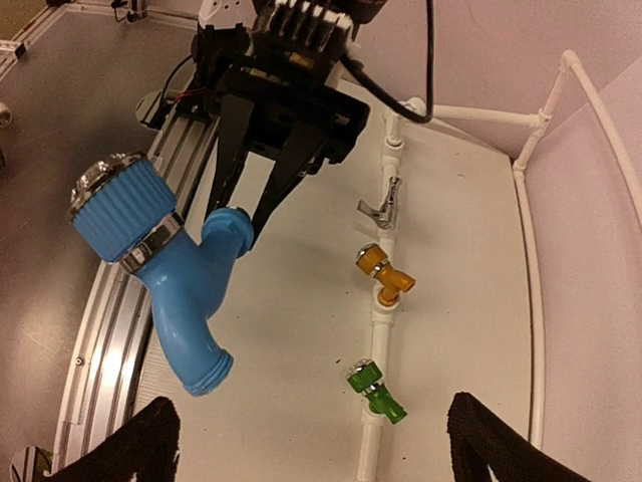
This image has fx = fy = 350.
Which edge of the image, right or left, is the yellow faucet located at (386, 273) closer to than the gripper is?
Answer:
right
Of the gripper's left or right sides in the wrist camera view, which one has the green faucet located at (373, 390)?
Answer:
right
